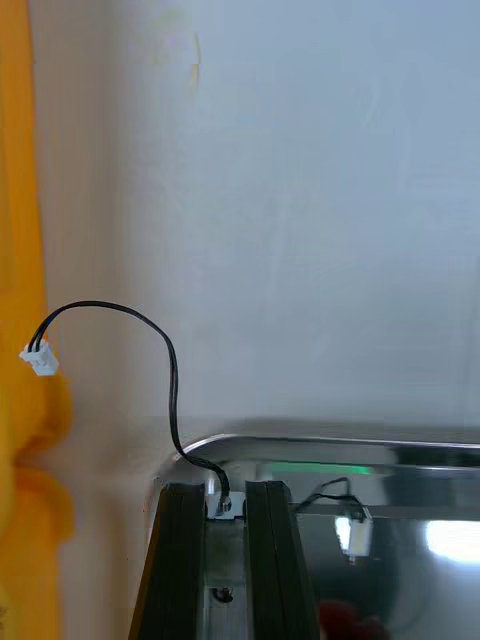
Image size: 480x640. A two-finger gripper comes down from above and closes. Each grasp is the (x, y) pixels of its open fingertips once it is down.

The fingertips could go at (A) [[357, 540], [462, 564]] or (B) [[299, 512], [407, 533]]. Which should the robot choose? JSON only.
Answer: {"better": "B", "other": "finger_hits_object"}

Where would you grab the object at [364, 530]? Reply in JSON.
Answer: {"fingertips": [[322, 519], [383, 529]]}

